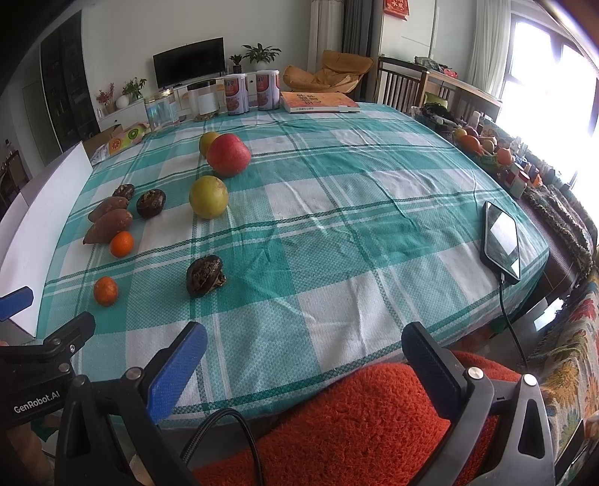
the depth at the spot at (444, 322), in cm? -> 18.8 centimetres
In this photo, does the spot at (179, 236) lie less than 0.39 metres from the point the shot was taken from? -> yes
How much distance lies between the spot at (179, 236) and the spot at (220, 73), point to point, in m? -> 2.943 metres
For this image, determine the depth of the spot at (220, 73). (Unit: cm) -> 200.1 centimetres
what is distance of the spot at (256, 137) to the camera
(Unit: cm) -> 41.8 centimetres
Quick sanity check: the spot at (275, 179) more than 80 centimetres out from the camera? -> no
